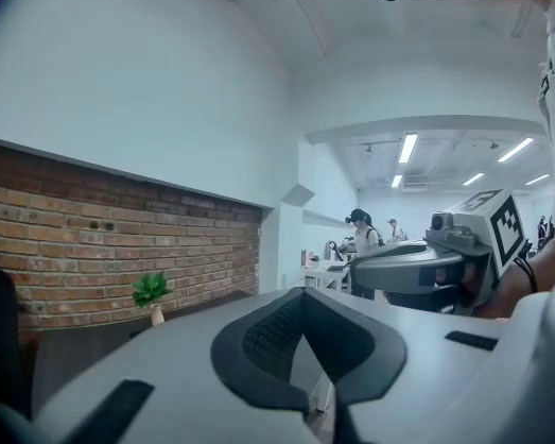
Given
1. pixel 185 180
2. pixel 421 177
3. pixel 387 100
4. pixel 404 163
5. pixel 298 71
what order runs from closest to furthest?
pixel 185 180
pixel 387 100
pixel 298 71
pixel 404 163
pixel 421 177

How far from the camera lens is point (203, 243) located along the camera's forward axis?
3.254 feet

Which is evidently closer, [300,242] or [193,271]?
[193,271]

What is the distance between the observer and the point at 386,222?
4514 millimetres

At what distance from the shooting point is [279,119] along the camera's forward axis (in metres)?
1.373

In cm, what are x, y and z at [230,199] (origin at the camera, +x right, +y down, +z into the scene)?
(-30.9, -14.7, 103.5)

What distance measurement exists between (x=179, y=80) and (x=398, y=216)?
19.207 feet

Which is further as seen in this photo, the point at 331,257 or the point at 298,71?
the point at 331,257

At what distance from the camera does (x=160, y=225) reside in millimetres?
772

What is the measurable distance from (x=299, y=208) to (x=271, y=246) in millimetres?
514

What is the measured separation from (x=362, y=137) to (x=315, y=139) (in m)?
1.868

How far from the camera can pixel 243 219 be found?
4.175ft

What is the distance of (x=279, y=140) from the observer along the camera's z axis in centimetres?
138.0

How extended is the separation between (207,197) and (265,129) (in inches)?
29.33

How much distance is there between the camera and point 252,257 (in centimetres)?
135.8

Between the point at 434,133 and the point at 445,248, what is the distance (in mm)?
3891

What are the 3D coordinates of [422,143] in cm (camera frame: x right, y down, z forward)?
(319.0, -169.0, 241.0)

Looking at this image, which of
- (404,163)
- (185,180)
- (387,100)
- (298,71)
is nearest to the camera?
(185,180)

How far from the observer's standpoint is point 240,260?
4.094ft

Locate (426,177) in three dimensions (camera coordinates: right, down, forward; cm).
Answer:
(483.8, -136.4, 377.7)

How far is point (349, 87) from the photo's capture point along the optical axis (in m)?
1.098

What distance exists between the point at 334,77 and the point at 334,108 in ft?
1.448

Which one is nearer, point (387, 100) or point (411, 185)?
point (387, 100)
